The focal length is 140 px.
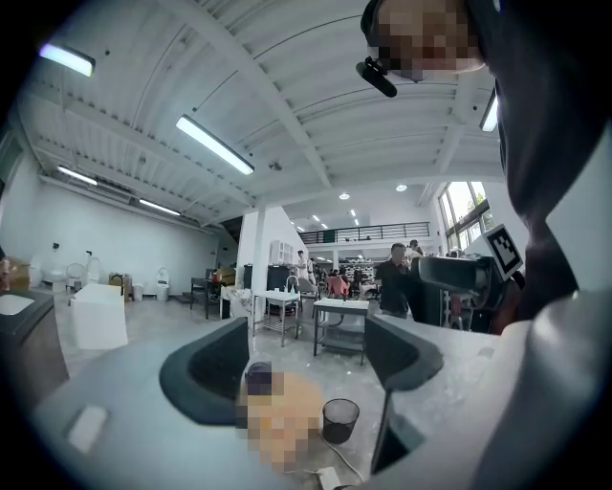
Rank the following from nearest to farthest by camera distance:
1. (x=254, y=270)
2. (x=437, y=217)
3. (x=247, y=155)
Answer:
(x=247, y=155), (x=254, y=270), (x=437, y=217)

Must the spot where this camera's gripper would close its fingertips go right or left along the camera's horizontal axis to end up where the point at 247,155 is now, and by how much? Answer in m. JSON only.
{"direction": "left", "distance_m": 0.956}

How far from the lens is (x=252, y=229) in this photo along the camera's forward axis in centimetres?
381.5

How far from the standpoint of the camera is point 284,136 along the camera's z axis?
1611 millimetres

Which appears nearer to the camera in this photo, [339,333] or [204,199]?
[339,333]

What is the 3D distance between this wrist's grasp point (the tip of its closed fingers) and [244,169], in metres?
2.252

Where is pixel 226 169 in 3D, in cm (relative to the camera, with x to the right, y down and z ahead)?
(-149.2, -141.3, 222.8)

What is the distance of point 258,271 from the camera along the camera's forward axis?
9.104ft

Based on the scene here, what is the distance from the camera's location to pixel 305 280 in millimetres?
2712

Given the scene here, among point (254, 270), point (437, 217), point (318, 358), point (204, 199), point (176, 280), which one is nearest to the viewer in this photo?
point (318, 358)

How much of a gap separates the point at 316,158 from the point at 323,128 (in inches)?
16.67

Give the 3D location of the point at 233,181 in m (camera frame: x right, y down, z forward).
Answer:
(-1.503, -1.337, 2.573)

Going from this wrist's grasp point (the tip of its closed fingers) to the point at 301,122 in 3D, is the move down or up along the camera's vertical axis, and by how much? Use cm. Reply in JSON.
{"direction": "up", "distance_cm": 156.1}

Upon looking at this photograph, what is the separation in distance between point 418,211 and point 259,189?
300.25 inches

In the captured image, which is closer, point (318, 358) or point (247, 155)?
point (318, 358)

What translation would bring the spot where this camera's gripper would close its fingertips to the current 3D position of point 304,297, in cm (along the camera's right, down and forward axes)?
(-8.6, 94.9, 271.5)

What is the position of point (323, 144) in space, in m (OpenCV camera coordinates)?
(0.212, -1.431, 1.758)

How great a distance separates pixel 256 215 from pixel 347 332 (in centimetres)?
362.4

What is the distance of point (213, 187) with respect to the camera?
237.7cm

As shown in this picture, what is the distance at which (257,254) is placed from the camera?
2.864 meters

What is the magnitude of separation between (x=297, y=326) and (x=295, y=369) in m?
0.946

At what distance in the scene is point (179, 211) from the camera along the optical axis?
11.070 feet

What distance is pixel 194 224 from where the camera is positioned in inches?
172.49

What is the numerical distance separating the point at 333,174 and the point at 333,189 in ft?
0.916

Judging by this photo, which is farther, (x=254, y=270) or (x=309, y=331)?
(x=254, y=270)

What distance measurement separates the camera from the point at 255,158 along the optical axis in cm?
199.4

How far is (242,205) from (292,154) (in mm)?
2071
